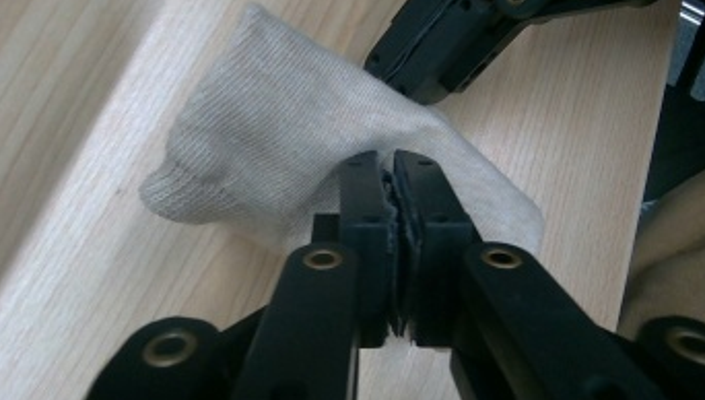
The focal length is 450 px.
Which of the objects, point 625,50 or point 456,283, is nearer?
point 456,283

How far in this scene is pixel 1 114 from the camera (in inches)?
5.08

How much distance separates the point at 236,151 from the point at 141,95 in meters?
0.071

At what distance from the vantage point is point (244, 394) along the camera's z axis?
4.9 centimetres

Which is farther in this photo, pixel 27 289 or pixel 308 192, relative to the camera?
pixel 27 289

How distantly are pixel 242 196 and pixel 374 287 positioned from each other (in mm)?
33

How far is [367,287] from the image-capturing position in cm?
7.8

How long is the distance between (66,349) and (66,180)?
0.154 ft

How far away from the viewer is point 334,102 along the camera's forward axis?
0.087 m

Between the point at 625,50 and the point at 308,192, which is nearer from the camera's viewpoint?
the point at 308,192

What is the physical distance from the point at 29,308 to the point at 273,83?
0.096 m

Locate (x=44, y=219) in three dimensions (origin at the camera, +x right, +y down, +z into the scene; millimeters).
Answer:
(-86, 6, 125)

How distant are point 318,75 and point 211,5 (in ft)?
0.279

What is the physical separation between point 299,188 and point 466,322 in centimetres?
4.1

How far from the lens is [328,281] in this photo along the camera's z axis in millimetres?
66

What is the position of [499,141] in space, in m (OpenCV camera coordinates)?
(0.050, -0.020, 0.152)

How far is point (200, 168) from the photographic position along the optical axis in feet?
0.281

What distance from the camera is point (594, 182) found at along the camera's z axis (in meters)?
0.154

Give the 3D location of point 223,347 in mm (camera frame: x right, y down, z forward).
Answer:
(-17, 20, 61)

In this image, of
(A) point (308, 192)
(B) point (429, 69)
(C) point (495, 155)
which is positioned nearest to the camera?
(A) point (308, 192)

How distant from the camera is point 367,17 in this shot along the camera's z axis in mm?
155

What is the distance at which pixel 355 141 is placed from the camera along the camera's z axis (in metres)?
0.090

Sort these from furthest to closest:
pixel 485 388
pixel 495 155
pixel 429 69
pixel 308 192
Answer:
pixel 495 155 > pixel 429 69 > pixel 308 192 > pixel 485 388
